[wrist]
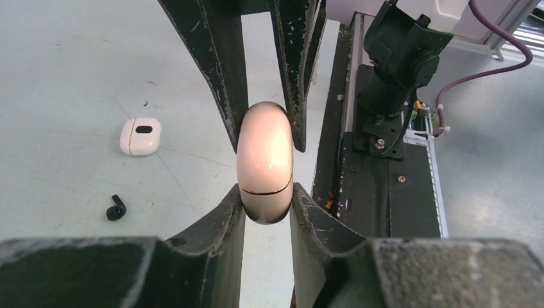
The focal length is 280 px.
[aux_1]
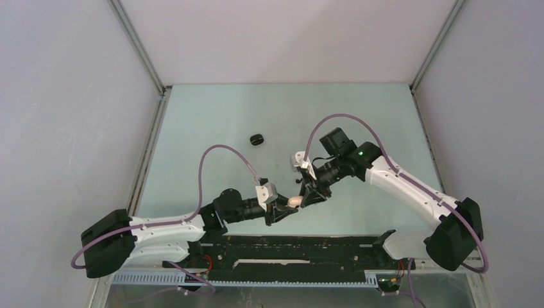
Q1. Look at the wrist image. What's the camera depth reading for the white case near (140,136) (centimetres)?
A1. Looks like 32.5 centimeters.

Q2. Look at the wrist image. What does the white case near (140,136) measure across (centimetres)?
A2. Roughly 4.6 centimeters.

